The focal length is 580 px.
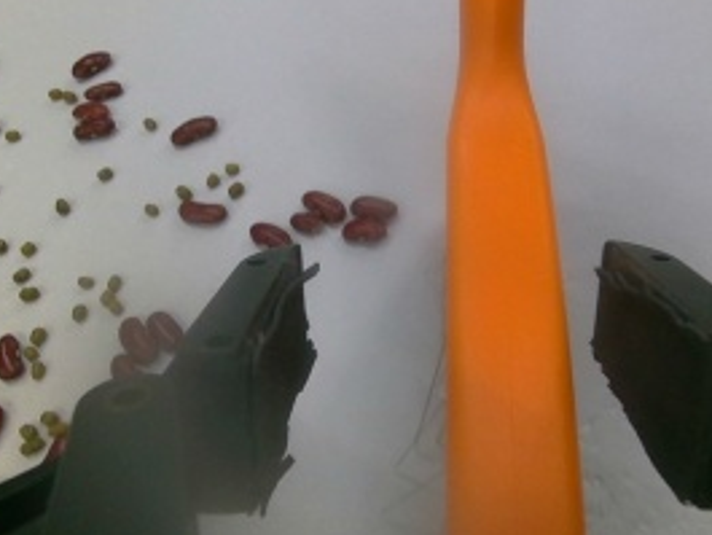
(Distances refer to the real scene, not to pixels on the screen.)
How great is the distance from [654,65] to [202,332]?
20.3 centimetres

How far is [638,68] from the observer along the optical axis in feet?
0.685

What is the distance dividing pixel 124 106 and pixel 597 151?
17.9 cm

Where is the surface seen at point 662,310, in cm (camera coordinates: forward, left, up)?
(7.4, -4.0, -0.6)

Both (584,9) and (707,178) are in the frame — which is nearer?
(707,178)

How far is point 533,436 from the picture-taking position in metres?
0.076

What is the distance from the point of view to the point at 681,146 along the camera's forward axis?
192 mm

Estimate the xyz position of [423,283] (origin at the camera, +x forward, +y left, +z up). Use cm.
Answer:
(18.1, -2.1, -0.5)

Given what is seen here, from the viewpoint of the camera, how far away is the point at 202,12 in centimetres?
25.2

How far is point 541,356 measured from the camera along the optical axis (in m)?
0.080

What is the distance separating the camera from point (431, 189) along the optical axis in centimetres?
19.6

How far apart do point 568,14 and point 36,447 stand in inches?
9.40

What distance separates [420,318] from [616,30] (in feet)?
0.467

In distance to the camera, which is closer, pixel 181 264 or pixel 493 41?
pixel 493 41

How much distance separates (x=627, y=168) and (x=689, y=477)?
14.4 cm

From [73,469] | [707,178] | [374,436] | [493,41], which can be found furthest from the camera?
[707,178]

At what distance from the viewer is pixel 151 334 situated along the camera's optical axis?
18.4cm

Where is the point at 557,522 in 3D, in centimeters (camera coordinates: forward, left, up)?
(7.2, -2.5, -3.2)

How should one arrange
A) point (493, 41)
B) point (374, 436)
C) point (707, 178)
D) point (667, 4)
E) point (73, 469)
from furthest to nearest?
point (667, 4) → point (707, 178) → point (374, 436) → point (493, 41) → point (73, 469)

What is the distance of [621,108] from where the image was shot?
0.202 meters

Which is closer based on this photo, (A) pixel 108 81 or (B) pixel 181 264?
(B) pixel 181 264

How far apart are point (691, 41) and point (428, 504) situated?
193 mm

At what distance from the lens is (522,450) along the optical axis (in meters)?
0.076
